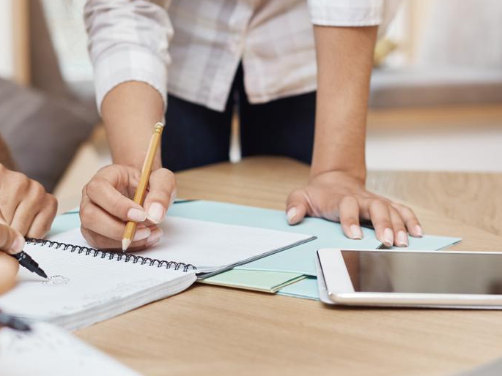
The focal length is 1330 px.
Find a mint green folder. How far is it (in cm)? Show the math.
Position in the image: (281, 260)
Edges: (58, 217), (456, 242)
Span in the image = sqrt((456 - 58)**2 + (242 - 217)**2) = 399 px
True span ~ 31.2 cm
Distance = focal length * true span / span in the image = 1330 * 31.2 / 399 = 104.0 cm
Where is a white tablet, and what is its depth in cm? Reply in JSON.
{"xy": [451, 281], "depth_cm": 90.1}
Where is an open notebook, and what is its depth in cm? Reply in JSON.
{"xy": [129, 273], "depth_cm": 93.6}
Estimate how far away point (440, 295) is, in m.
0.876
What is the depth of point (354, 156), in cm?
122.2
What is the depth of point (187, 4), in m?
1.354
